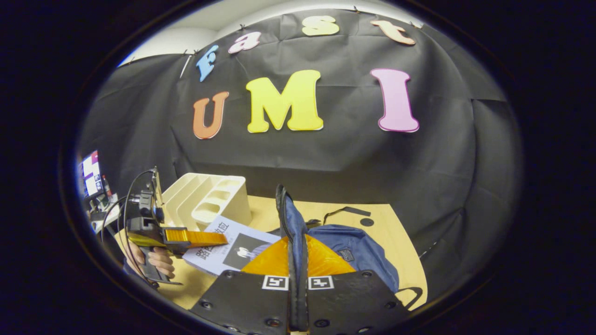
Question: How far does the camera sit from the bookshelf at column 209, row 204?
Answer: 42.4 cm

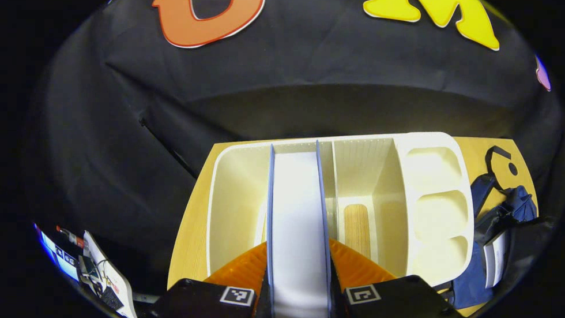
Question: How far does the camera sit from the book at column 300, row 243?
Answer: 11.0 cm

